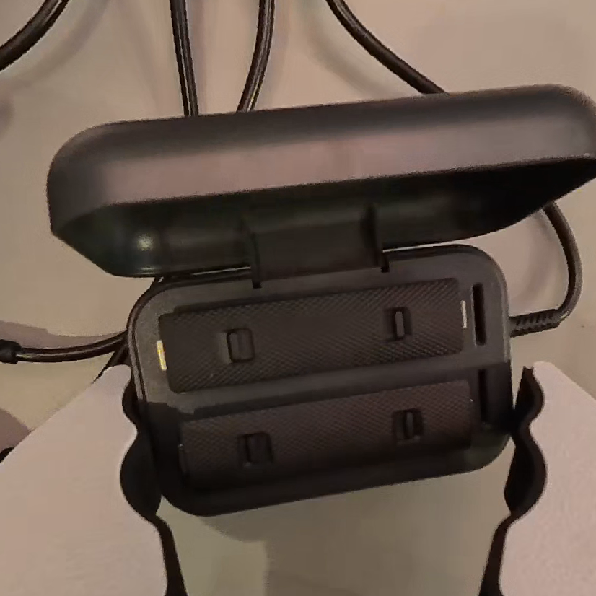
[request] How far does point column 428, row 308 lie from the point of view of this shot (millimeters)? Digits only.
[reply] 108
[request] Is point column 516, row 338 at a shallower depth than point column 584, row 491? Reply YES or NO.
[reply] NO
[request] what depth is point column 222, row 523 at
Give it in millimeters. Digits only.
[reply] 165
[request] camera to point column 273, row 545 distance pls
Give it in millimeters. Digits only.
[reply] 166
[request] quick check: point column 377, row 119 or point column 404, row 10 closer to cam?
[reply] point column 377, row 119
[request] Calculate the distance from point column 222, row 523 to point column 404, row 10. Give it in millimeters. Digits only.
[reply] 148
